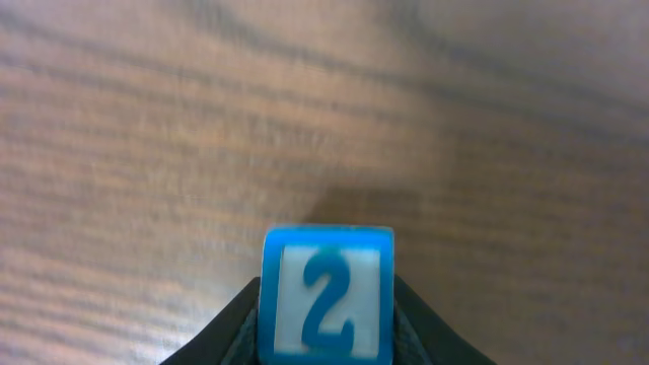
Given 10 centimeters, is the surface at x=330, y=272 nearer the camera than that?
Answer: Yep
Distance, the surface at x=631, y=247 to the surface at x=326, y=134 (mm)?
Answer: 101
